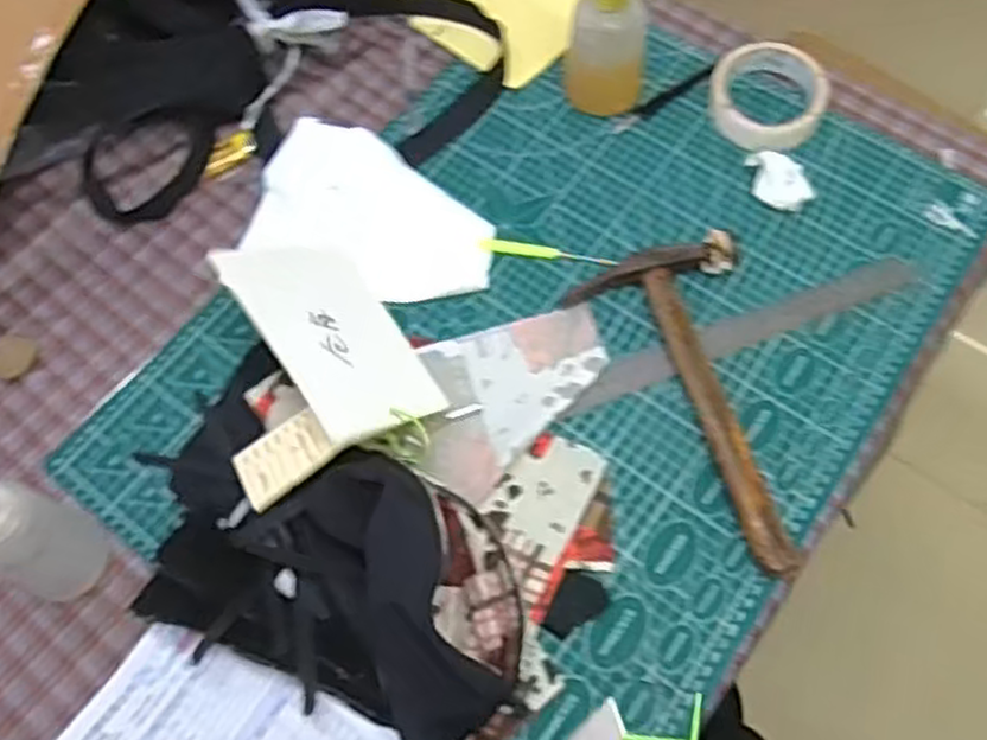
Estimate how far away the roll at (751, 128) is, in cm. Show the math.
Edge pixels: (708, 97), (830, 97)
True span ≈ 10.0 cm
Span in pixels = 830 - 708 = 122 px
Focal length ≈ 920 px
Depth = focal length * true span / span in pixels = 920 * 10.0 / 122 = 75.4 cm
